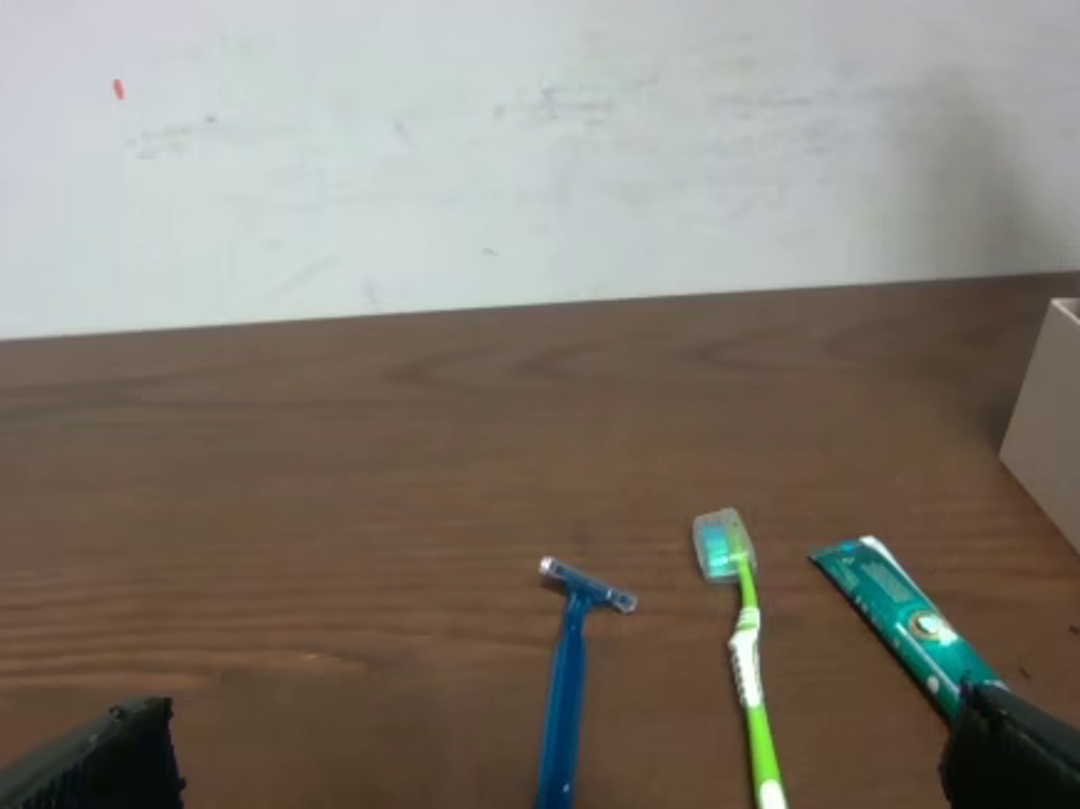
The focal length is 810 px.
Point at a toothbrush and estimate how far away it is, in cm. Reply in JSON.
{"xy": [723, 547], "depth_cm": 35.9}
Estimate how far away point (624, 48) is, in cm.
52.2
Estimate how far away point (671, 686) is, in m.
0.311
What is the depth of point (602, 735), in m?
0.293
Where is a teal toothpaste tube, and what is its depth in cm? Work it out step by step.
Location: (939, 658)
Opposite edges: (882, 642), (929, 602)
Size in pixels = sqrt((929 - 882)**2 + (642 - 602)**2) = 62 px
Real size ~ 2.5 cm
Distance = focal length * real size / size in pixels = 810 * 2.5 / 62 = 32.7 cm
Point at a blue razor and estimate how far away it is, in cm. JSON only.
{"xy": [592, 594], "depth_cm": 34.9}
